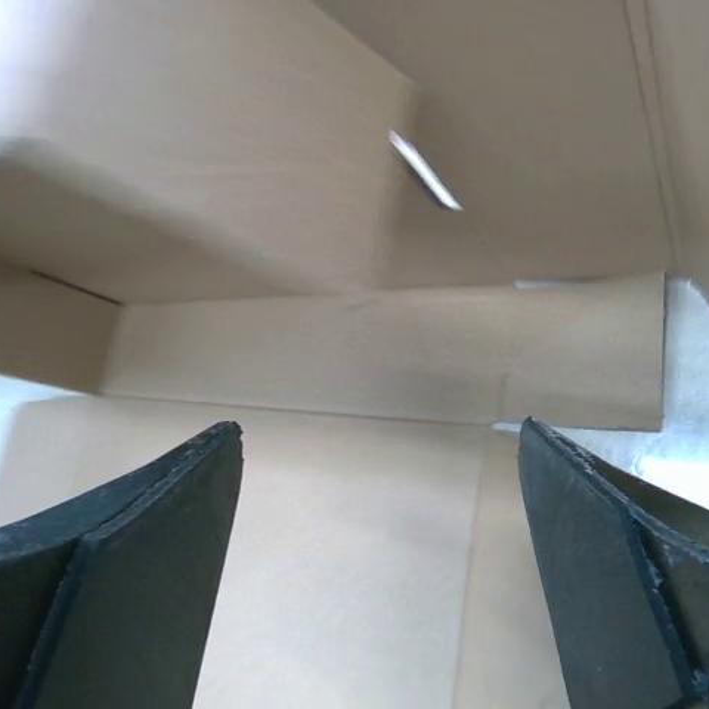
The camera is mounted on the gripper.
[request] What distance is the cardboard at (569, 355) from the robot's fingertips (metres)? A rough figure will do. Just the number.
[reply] 0.10
